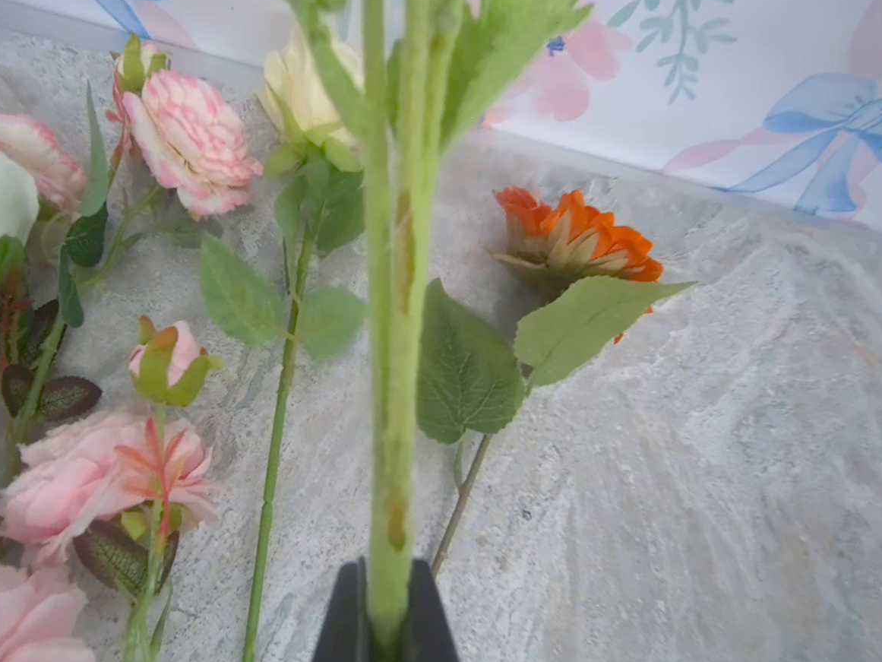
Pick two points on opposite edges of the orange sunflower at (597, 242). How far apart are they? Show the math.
Physical size ≈ 7.1 cm
Edge pixels: (509, 242), (651, 242)
Apparent size = 651 - 509 = 142 px
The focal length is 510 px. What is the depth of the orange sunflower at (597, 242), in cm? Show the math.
Distance = focal length * physical size / apparent size = 510 * 7.1 / 142 = 25.5 cm
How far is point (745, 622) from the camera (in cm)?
27.3
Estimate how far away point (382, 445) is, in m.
0.085
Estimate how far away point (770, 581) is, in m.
0.286
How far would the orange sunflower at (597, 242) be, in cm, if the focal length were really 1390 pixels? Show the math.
Distance = focal length * physical size / apparent size = 1390 * 7.1 / 142 = 69.5 cm
